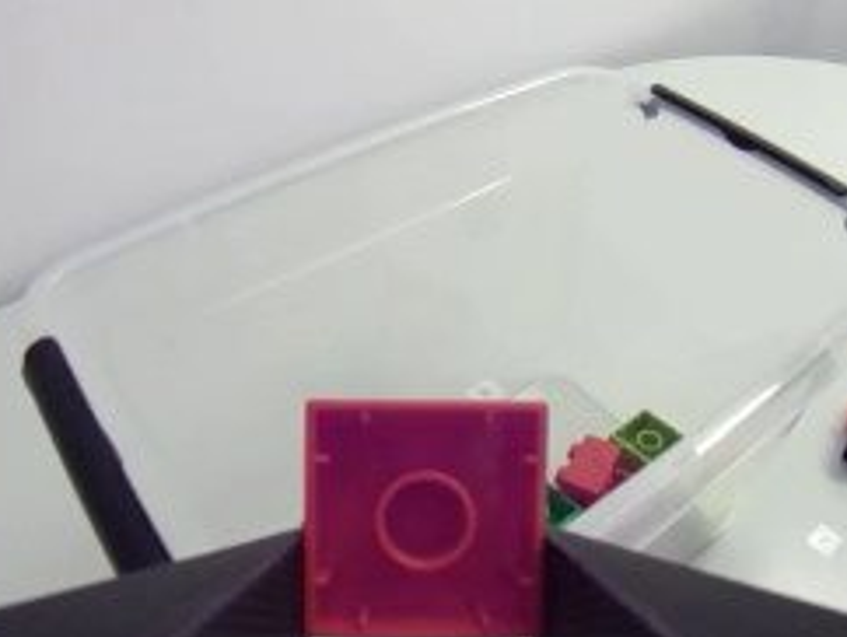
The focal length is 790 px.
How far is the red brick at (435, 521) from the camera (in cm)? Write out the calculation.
Real span ≈ 3.2 cm
Endpoints: (302, 521), (544, 521)
Span in the image = 544 - 302 = 242 px
Depth = focal length × real span / span in the image = 790 × 3.2 / 242 = 10.4 cm
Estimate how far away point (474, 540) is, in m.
0.102
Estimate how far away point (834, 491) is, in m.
0.387
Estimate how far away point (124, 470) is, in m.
0.190
